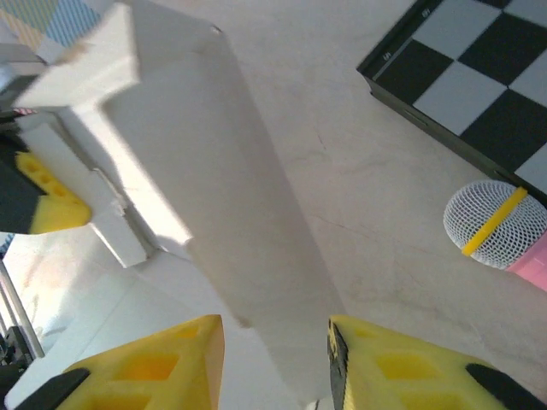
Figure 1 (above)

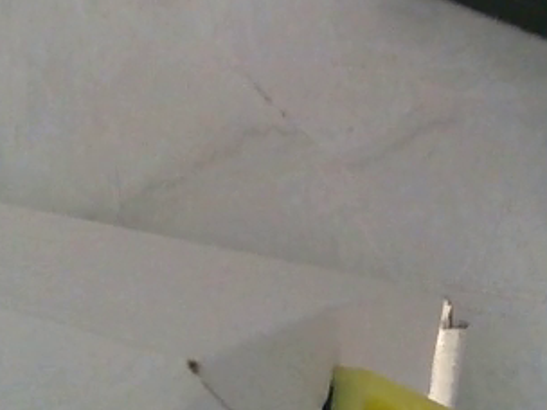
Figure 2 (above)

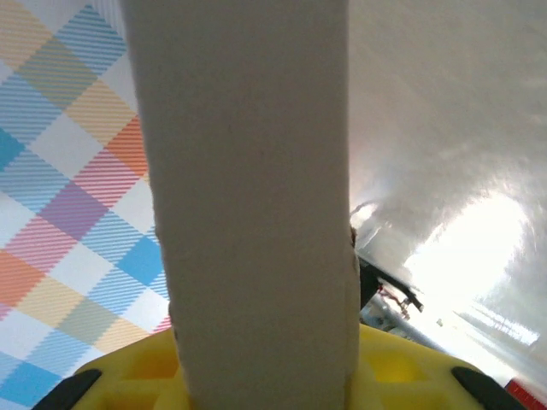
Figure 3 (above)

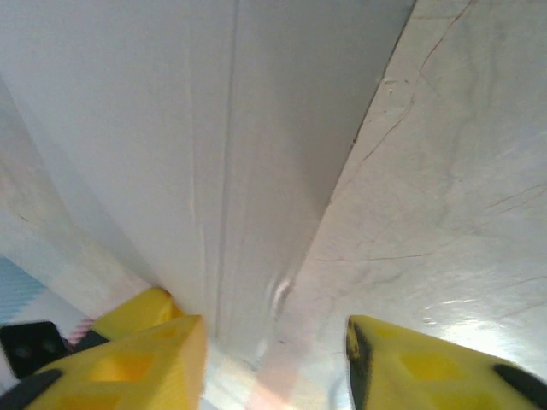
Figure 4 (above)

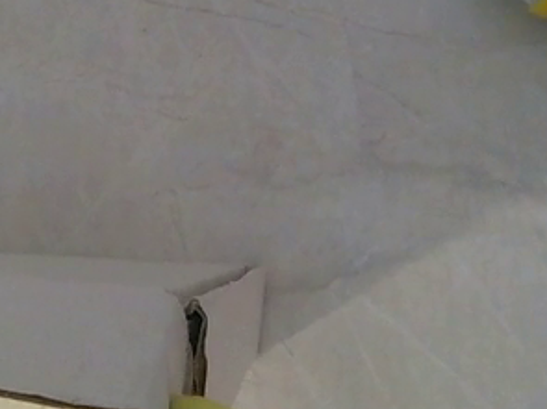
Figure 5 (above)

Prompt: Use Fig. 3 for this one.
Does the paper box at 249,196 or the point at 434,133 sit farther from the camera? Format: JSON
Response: {"estimate": "point at 434,133"}

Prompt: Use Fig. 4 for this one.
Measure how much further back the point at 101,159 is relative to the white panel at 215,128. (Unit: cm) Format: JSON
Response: {"estimate_cm": 6.3}

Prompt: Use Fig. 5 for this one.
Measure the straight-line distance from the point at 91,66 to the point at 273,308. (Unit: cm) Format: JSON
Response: {"estimate_cm": 9.9}

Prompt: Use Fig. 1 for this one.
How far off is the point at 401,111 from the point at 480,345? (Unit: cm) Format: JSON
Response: {"estimate_cm": 17.9}

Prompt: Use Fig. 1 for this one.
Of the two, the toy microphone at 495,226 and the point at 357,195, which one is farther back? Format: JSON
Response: {"estimate": "point at 357,195"}

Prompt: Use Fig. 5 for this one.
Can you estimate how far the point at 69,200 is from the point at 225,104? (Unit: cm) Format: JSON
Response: {"estimate_cm": 6.0}

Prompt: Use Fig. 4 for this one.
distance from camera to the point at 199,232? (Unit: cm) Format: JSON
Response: {"estimate_cm": 22.2}

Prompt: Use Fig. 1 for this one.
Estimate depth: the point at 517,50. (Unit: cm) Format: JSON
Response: {"estimate_cm": 21.0}

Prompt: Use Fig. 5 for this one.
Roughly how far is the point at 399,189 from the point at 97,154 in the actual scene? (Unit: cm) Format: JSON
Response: {"estimate_cm": 9.6}

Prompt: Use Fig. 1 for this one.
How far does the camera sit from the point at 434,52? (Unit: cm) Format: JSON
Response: {"estimate_cm": 23.8}

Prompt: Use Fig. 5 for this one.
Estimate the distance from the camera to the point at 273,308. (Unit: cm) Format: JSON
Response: {"estimate_cm": 22.8}

